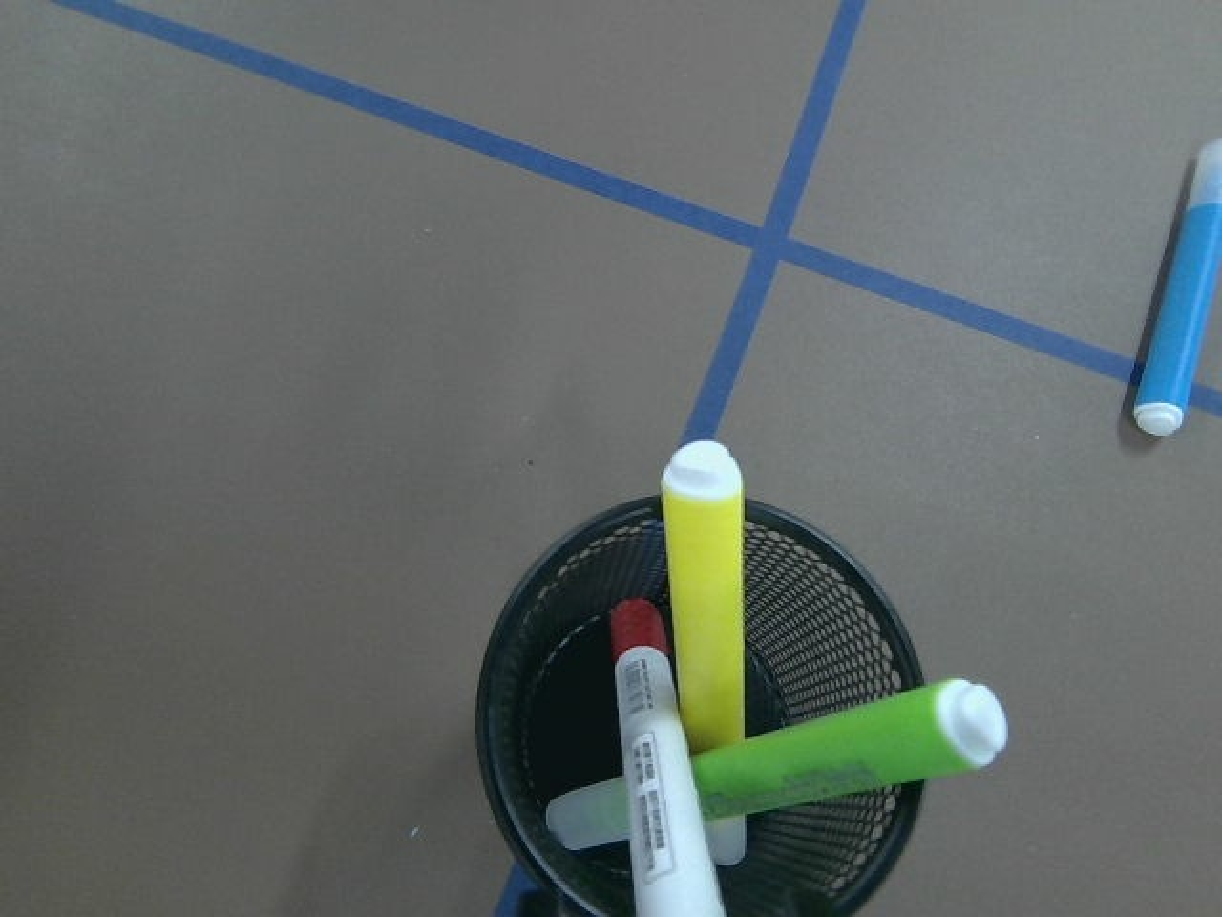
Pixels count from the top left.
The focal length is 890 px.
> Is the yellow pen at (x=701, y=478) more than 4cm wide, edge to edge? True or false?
false
